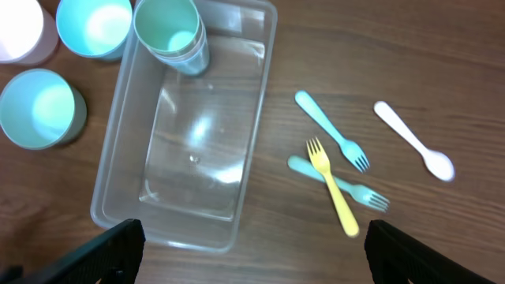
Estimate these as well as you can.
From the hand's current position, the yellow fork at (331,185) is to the right.
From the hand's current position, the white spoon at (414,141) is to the right.
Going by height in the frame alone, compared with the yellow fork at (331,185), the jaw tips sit lower.
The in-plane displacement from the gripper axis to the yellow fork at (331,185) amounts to 4.7 inches to the right and 5.8 inches down.
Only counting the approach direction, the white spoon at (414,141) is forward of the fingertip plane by 11.1 inches.
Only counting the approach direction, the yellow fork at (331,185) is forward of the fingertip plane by 9.8 inches.
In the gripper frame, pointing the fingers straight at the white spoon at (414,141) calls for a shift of 9.8 inches to the right and 3.6 inches down.
